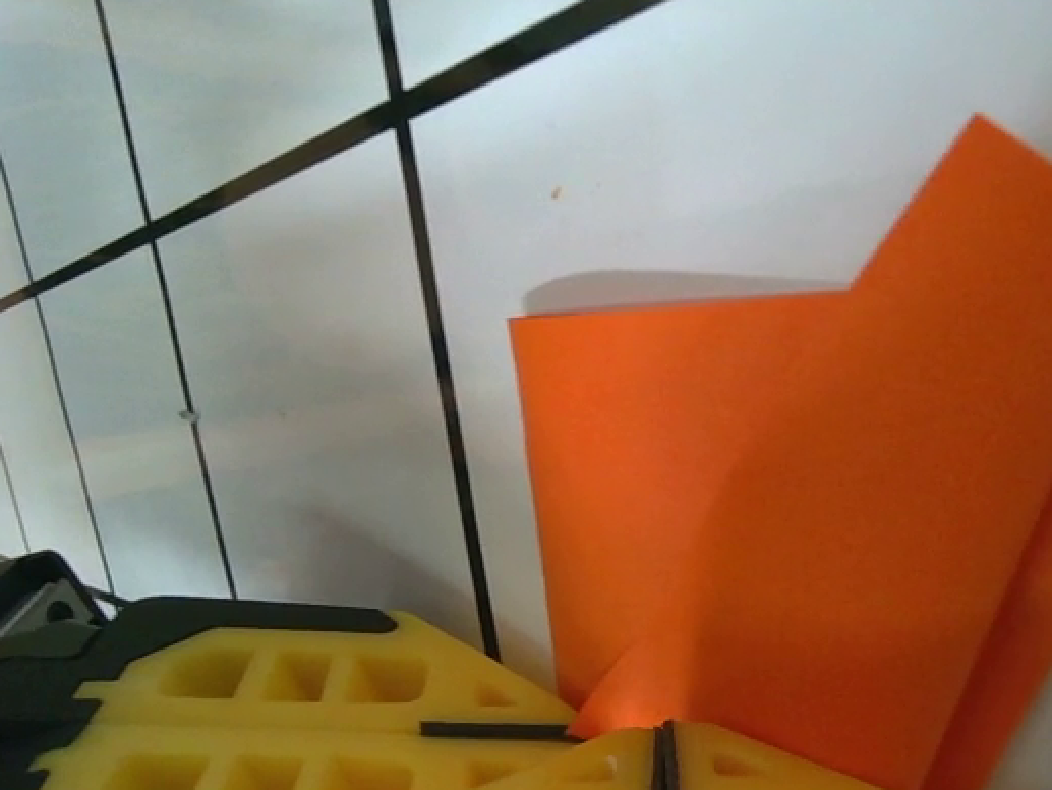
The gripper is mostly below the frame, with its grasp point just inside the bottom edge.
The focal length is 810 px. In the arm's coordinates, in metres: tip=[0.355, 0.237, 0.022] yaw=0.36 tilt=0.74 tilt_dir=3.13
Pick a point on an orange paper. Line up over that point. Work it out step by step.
Orange paper: at (863, 481)
Going straight down, the gripper lands at: (719, 730)
Offset right in the image ≈ 0.020 m
Offset up in the image ≈ 0.035 m
Image right, in the arm's axes = (cos(yaw), sin(yaw)) = (cos(0.36), sin(0.36)) = (0.936, 0.352)
Image up, in the arm's axes = (-sin(yaw), cos(yaw)) = (-0.352, 0.936)
Move = offset right × image right + offset up × image up = 0.020 × (0.936, 0.352) + 0.035 × (-0.352, 0.936) = (0.006, 0.040) m
Target = tip + move = (0.355, 0.237) + (0.006, 0.040) = (0.361, 0.277) m
Distance to move = √(0.006² + 0.040²) = 0.040 m
Lined up before moving (within 0.02 m)? 0.040 ≥ 0.02, so no
